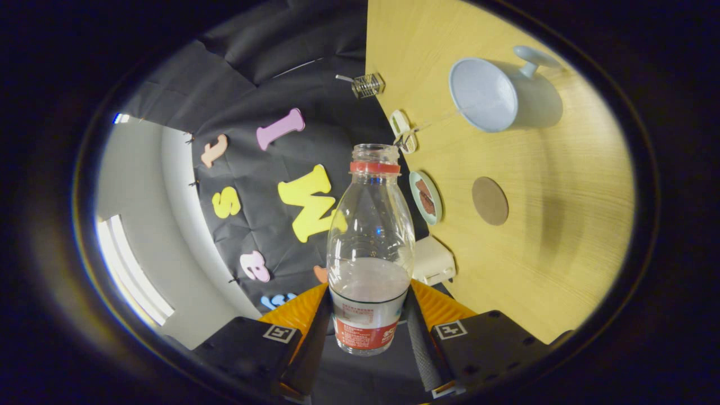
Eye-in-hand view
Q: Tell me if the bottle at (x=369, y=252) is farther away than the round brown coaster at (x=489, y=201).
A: no
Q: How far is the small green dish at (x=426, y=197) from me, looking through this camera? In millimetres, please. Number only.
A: 579
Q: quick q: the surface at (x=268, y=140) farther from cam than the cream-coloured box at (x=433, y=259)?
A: yes
